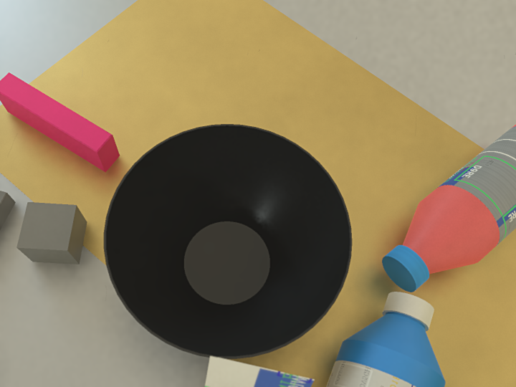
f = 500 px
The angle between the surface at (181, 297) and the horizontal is 47 deg.
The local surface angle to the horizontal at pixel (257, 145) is 70 deg.
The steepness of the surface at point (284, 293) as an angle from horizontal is 48 deg.
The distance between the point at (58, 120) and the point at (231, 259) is 160 millimeters.
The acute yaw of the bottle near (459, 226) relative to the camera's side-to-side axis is 39 deg.
